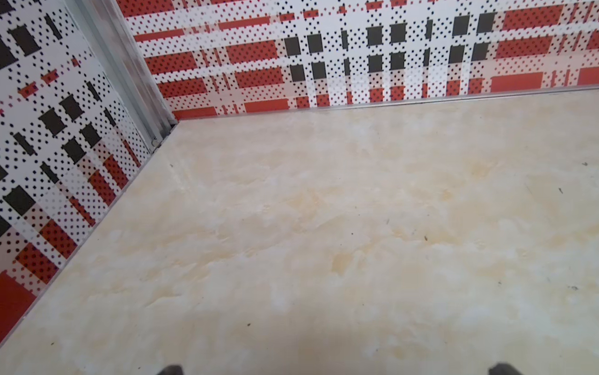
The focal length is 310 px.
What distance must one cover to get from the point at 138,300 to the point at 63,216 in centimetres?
18.9

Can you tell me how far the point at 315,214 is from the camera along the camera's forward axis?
285 millimetres

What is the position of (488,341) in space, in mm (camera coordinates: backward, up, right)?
(-174, -89, 117)

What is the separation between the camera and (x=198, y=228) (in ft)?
1.000

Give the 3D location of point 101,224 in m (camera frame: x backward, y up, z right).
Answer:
(-0.337, -0.036, -0.194)

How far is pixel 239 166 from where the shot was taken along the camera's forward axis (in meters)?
0.368

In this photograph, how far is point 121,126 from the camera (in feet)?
1.540

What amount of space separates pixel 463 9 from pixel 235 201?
1.146ft

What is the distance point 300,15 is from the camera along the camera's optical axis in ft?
1.345

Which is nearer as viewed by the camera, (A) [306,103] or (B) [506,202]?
(B) [506,202]

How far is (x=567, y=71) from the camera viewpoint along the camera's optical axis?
39.5 cm

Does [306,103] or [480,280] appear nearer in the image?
[480,280]

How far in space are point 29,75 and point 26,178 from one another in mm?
99

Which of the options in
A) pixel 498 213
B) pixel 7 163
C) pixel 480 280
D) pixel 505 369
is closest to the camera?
pixel 505 369

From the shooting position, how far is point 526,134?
1.014 feet

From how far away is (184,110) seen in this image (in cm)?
51.6

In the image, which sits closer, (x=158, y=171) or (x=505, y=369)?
(x=505, y=369)

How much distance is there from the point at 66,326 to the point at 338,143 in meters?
0.288

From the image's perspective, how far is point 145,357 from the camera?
0.220 metres

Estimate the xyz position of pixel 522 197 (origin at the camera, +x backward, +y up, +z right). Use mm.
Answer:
(-250, -8, 195)

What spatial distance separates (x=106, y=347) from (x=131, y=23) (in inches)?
14.80

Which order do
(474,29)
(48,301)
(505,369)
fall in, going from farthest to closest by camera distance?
(474,29) → (48,301) → (505,369)

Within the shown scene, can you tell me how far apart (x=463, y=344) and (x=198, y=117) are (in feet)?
1.536
